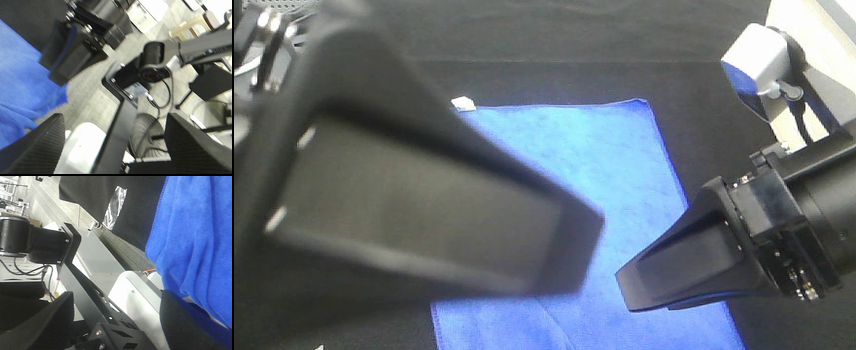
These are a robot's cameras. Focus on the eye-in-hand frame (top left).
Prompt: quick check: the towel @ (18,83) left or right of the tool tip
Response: left

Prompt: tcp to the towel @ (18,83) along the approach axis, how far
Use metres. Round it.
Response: 0.28

